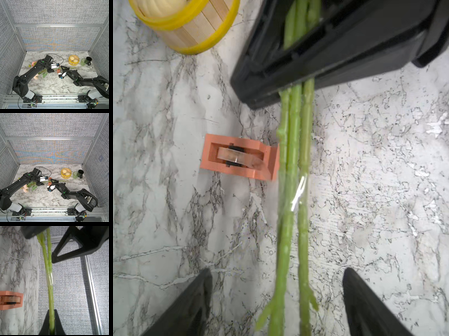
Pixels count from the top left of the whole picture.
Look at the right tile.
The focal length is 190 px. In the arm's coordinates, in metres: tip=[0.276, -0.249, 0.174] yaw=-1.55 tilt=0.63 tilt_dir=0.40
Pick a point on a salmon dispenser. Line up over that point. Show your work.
Salmon dispenser: at (212, 158)
Spot straight below the gripper: (305, 226)
Gap right in the picture ≈ -0.108 m
Gap up in the picture ≈ 0.080 m
Picture right, in the arm's axes = (cos(yaw), sin(yaw)) = (cos(-1.55), sin(-1.55)) = (0.021, -1.000)
Picture up, in the arm's axes = (-sin(yaw), cos(yaw)) = (1.000, 0.021)
Move = gap right · picture right + gap up · picture up = -0.108 · (0.021, -1.000) + 0.080 · (1.000, 0.021) = (0.078, 0.110) m
Target = tip + move = (0.276, -0.249) + (0.078, 0.110) = (0.354, -0.139) m
Distance to move = √(0.078² + 0.110²) = 0.135 m
Already lined up (within 0.02 m)? 0.135 ≥ 0.02, so no
